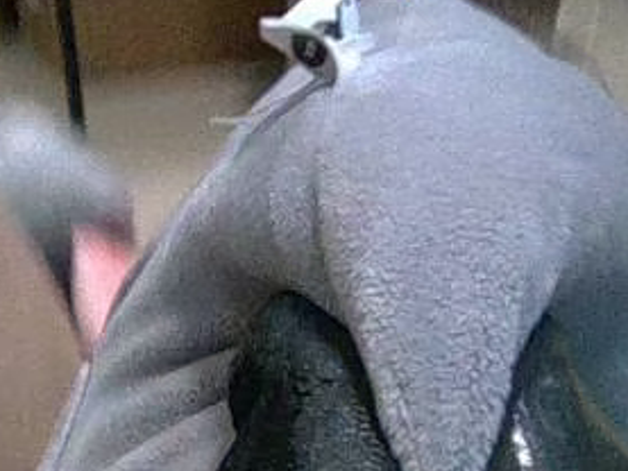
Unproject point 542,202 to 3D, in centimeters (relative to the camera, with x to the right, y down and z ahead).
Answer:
(1.9, -0.3, 7.8)

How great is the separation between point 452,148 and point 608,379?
28 millimetres

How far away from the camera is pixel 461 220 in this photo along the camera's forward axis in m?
0.076

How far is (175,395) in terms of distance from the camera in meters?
0.116

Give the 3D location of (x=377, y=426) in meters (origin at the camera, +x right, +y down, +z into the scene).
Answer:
(0.005, 0.014, 0.065)

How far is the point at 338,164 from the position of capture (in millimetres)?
87

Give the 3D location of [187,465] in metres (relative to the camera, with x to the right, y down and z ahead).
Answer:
(-0.014, 0.026, 0.103)

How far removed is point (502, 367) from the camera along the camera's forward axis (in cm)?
6.6

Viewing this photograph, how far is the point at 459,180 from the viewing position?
81 mm

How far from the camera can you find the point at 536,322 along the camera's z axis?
2.79 inches

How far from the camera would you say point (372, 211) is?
3.11 inches

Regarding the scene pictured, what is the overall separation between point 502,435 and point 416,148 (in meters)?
0.032

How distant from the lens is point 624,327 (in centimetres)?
8.8

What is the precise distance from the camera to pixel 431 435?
6.4 cm

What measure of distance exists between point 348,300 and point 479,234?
0.012m
